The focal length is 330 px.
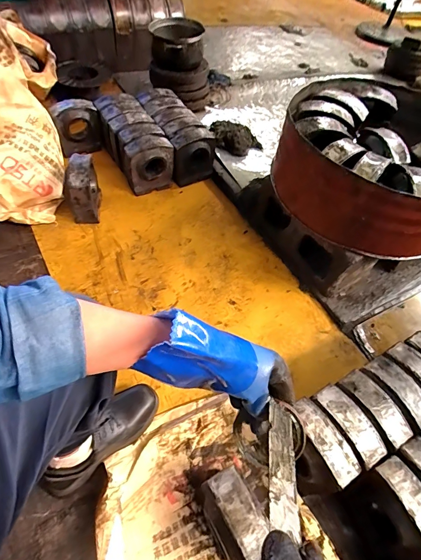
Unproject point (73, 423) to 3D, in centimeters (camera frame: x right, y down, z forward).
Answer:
(-16.7, 17.6, 40.4)

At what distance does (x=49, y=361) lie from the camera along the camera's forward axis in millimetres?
302

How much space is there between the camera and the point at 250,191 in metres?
1.115

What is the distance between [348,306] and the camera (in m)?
0.938

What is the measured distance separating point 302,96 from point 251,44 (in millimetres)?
1182

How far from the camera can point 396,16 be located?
1936mm

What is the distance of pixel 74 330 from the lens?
1.014 ft

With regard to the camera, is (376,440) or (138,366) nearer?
(138,366)

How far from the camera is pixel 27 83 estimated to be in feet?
4.216

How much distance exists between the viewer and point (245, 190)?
113.4 centimetres

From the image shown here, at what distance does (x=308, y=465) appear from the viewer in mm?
604

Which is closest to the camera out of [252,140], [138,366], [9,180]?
[138,366]

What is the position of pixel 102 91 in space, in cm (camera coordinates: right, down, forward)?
(-46.9, -82.0, 143.8)

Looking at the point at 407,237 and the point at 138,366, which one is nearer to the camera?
the point at 138,366

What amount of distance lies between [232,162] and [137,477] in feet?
3.437

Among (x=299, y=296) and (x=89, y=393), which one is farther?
(x=299, y=296)

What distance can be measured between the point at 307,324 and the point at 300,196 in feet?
1.146

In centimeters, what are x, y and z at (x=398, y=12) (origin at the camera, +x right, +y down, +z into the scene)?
(109.3, -155.9, 193.0)

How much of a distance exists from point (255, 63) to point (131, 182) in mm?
1082

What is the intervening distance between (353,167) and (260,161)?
604 millimetres

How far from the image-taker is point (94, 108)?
1.196 meters

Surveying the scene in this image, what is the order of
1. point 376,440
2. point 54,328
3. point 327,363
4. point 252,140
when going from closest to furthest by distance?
point 54,328, point 376,440, point 327,363, point 252,140

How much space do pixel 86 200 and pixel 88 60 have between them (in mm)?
929
